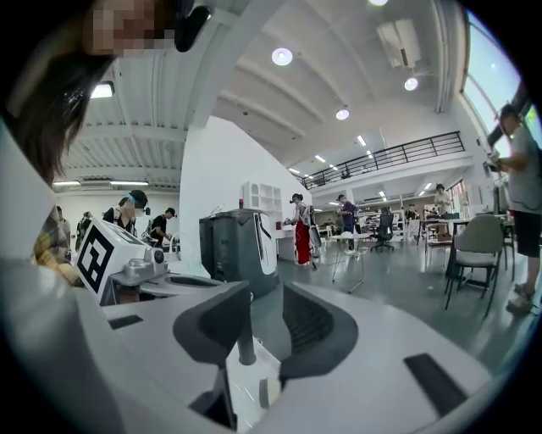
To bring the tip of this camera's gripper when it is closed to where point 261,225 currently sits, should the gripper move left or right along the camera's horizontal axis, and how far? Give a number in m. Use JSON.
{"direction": "left", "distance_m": 0.075}

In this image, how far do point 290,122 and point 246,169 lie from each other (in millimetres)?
4550

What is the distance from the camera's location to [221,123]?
2.53 metres

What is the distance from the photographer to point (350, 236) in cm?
128.6

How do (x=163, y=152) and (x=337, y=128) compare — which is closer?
(x=163, y=152)

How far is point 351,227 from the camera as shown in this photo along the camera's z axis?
9.497ft

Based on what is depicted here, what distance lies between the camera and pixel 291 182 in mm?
3749

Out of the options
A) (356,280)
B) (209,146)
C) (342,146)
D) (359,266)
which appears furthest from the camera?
(342,146)

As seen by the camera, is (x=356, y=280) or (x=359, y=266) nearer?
(x=356, y=280)

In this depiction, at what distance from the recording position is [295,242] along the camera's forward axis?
251.5cm

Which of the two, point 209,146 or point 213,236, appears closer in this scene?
point 213,236

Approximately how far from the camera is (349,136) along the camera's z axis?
178.81 inches

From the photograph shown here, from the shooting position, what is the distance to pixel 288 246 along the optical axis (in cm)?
300.6

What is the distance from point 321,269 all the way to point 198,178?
2476 mm

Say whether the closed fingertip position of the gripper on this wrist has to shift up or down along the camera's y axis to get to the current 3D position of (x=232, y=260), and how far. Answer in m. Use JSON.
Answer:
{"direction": "down", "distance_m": 0.377}

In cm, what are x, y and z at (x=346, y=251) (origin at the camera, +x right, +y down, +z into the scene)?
(213.4, 85.5, 309.6)

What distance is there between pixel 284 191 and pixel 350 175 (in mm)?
3763

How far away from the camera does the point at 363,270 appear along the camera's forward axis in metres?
1.77

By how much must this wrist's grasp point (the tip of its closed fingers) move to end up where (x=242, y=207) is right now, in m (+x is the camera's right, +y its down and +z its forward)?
(-0.336, -0.222, 1.588)

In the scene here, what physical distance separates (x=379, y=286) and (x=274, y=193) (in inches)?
108.56

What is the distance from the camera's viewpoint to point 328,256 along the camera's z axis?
3.02 m

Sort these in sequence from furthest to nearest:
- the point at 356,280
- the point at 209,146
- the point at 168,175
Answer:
the point at 168,175
the point at 209,146
the point at 356,280

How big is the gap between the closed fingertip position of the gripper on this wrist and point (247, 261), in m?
1.30

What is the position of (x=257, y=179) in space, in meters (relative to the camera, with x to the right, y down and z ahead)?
(-0.264, -0.965, 2.956)

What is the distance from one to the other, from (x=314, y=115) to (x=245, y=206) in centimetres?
561.2

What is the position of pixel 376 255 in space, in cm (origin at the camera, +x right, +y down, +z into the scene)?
(254.1, 83.9, 241.2)

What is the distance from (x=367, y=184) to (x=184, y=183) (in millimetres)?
5724
